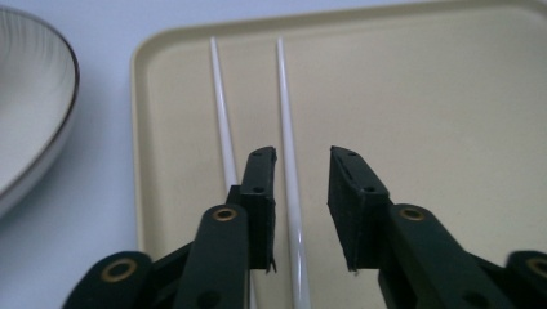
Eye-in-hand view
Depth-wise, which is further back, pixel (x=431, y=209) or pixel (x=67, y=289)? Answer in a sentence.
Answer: The more distant is pixel (x=431, y=209).
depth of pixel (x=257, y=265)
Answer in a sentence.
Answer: The camera is 7.7 cm from pixel (x=257, y=265).
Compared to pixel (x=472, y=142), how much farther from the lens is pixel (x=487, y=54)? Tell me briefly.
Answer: Around 5.6 cm, I think.
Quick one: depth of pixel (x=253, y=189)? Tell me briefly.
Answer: About 7.6 cm.
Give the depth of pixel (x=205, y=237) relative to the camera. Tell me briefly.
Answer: About 6.2 cm from the camera.
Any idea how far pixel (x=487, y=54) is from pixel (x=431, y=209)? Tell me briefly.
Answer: approx 17.1 cm
